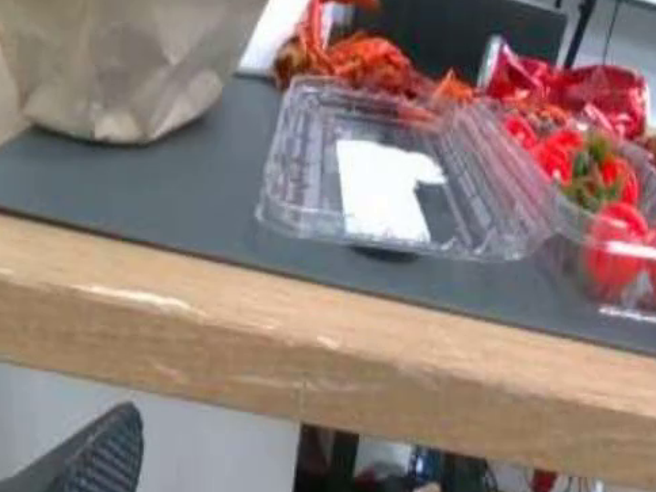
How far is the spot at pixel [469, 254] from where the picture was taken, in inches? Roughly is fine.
Roughly 9 inches from the viewpoint.
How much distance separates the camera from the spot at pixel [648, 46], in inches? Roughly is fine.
Roughly 110 inches.
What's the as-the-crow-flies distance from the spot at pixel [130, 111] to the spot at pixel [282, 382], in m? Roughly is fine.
Around 0.14 metres, point to point.
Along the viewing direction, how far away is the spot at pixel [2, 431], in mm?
Maybe 917 millimetres.
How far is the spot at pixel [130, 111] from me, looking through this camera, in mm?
Depth: 283 millimetres.
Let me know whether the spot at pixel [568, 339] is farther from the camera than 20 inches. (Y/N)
N
